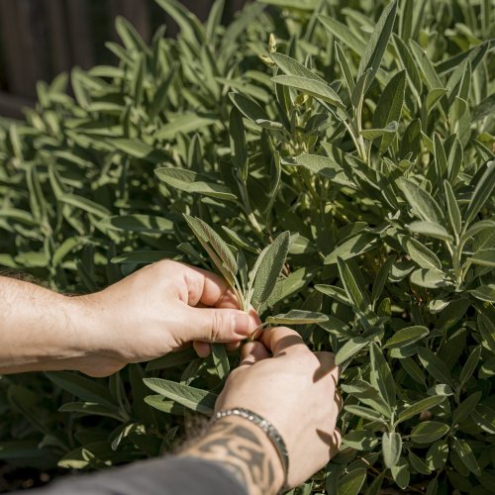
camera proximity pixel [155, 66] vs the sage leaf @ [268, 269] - the sage leaf @ [268, 269]
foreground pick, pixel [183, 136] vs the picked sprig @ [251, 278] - the picked sprig @ [251, 278]
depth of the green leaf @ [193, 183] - 111 centimeters
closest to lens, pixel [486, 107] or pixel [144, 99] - pixel [486, 107]
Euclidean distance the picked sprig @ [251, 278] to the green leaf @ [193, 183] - 11 centimeters
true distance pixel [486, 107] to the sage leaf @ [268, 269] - 26 centimeters
